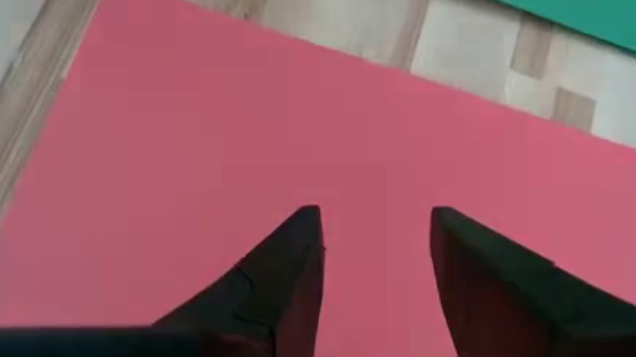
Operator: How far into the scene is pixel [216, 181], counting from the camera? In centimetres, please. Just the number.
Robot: 18.5
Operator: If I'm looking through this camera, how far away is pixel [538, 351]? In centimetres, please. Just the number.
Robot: 6.1
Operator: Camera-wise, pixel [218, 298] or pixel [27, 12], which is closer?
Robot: pixel [218, 298]
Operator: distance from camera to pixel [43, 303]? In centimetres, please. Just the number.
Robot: 17.2
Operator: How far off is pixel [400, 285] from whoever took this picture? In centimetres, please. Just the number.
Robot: 18.8
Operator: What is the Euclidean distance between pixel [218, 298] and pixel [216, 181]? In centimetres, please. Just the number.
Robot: 12.5
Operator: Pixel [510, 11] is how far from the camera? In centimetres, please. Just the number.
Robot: 21.3
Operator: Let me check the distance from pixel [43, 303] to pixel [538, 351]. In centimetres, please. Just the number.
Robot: 16.8
